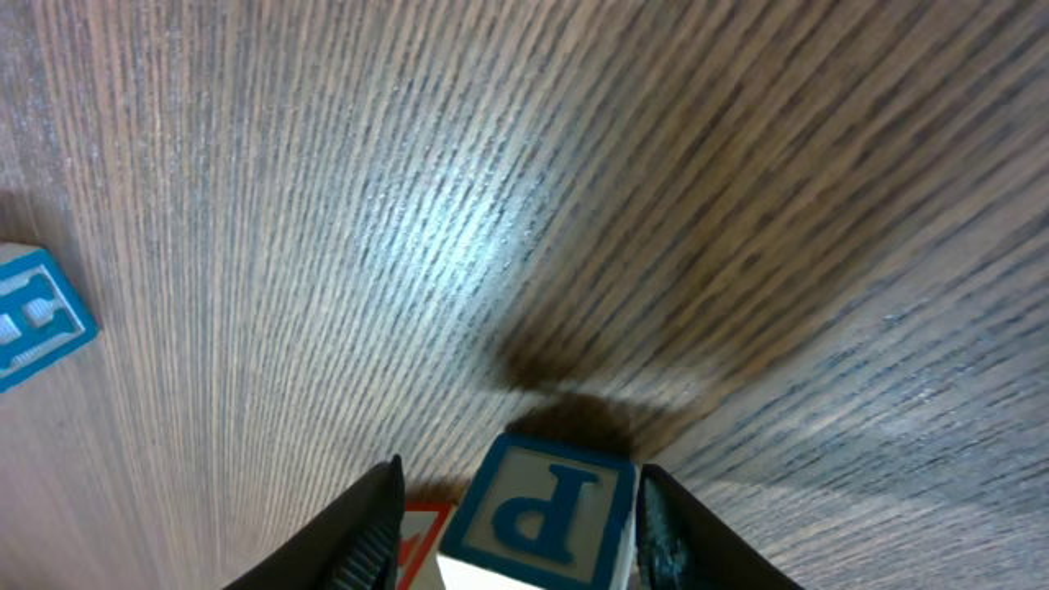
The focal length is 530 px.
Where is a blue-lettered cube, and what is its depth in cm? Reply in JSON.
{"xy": [541, 530], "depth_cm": 9.2}
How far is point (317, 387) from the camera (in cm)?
13.0
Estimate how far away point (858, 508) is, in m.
0.09
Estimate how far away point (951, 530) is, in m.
0.08
